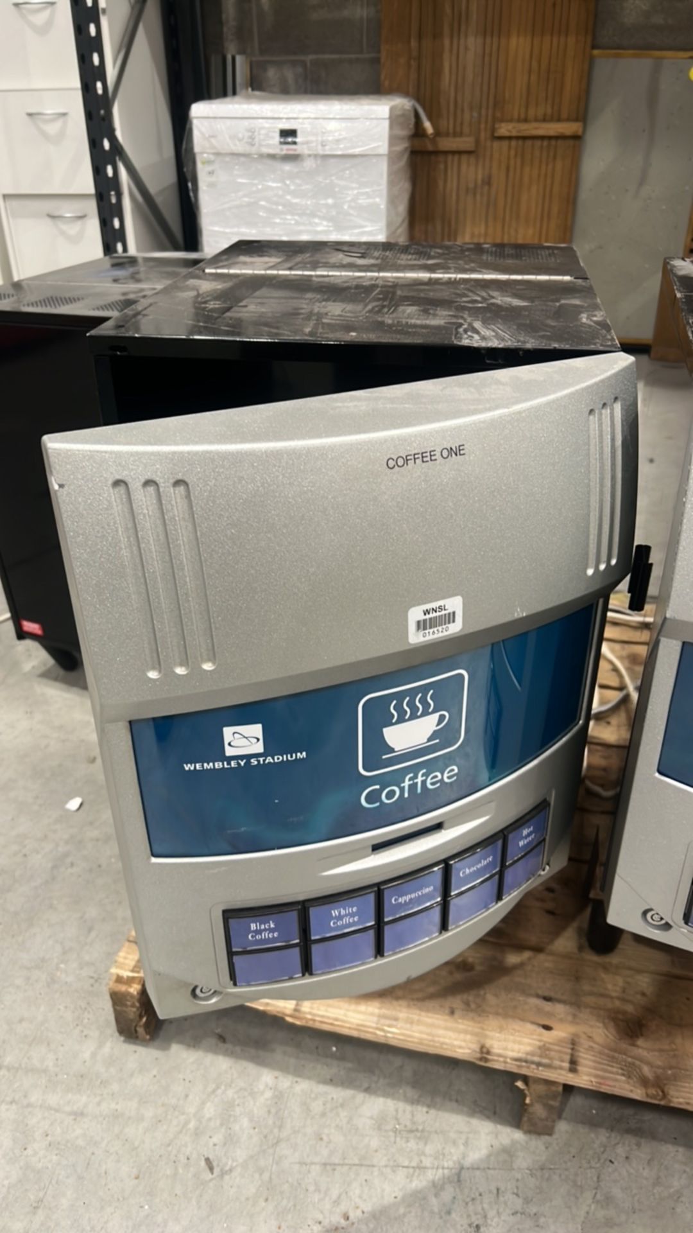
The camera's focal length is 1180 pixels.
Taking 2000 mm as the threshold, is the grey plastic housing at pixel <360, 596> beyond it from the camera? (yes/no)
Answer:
no
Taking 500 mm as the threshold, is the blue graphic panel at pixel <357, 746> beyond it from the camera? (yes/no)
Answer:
yes
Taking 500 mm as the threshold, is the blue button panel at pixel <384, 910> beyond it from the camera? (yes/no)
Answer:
yes
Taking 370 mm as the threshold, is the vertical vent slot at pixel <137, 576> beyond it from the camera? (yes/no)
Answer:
yes
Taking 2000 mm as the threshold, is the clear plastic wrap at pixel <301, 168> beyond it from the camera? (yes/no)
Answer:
yes
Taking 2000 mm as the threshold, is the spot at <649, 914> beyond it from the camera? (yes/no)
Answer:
no
